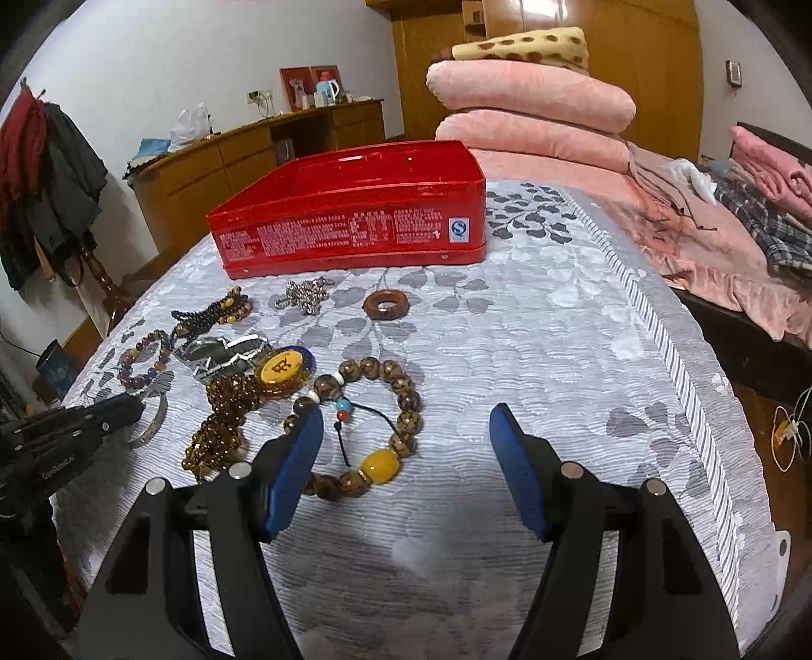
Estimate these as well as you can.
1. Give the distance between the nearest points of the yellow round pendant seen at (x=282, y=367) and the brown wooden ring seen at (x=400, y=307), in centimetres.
5.1
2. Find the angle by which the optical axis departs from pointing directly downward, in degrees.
48
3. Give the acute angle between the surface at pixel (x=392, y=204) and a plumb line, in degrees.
2
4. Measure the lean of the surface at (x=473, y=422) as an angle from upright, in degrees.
90
